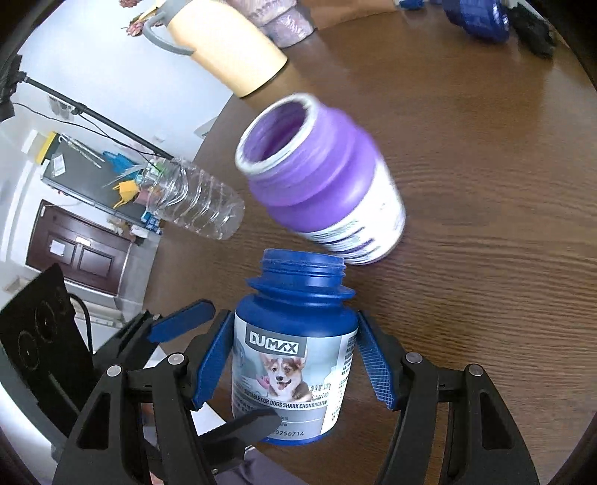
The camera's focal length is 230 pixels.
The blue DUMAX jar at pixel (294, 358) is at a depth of 8.2 centimeters.
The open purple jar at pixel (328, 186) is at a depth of 8.9 centimeters.
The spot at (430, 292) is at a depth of 11.7 centimeters.
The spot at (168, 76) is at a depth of 64.3 centimeters.
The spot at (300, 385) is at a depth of 8.1 centimeters.
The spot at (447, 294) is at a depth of 11.0 centimeters.
